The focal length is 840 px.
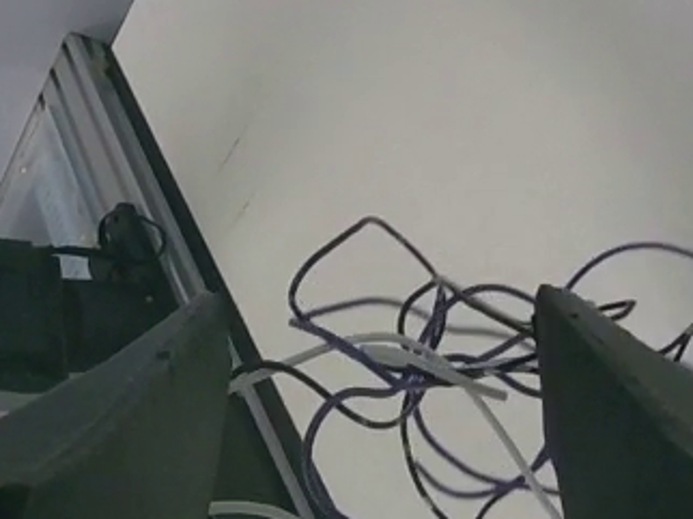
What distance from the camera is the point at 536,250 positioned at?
1.209ft

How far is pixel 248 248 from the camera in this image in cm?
52.9

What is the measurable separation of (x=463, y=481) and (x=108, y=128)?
43.3cm

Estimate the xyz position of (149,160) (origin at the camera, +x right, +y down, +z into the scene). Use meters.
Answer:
(-0.147, -0.075, 0.634)

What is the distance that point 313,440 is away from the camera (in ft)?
1.54

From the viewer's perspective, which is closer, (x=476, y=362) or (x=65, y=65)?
(x=476, y=362)

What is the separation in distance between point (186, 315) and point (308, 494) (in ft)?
1.17

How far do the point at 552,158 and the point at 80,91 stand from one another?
49.0 cm

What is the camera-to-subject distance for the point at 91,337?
0.55 metres

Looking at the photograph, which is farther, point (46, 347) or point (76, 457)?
point (46, 347)

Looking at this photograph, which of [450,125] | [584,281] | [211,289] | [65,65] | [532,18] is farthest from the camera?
[65,65]

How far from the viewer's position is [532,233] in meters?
0.37

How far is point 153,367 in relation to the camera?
0.11 metres

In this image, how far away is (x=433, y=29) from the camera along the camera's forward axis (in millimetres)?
424

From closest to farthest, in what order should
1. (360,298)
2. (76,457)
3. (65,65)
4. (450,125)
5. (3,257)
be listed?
(76,457) < (450,125) < (360,298) < (3,257) < (65,65)

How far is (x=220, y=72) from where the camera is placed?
1.877 ft

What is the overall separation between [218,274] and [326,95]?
0.469ft

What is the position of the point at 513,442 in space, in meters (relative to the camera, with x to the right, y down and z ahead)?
(0.074, 0.080, 0.371)

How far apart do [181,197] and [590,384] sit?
20.06 inches

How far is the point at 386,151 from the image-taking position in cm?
44.4

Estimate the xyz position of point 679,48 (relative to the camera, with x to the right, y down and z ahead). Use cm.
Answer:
(13.3, -8.4, 32.3)

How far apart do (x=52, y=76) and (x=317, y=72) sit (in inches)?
14.94

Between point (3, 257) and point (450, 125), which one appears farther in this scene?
point (3, 257)
